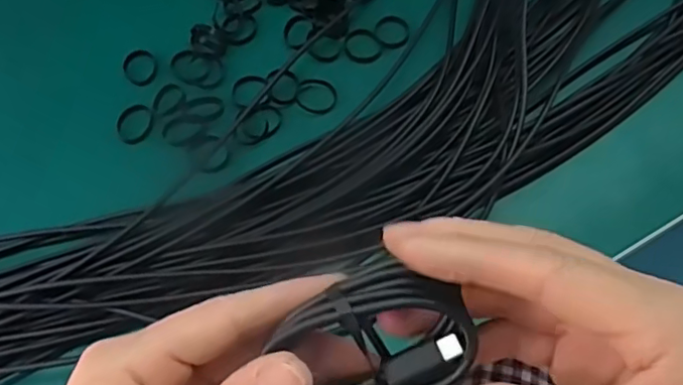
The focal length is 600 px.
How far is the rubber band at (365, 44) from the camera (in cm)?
41.3
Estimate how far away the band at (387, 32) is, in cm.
41.5
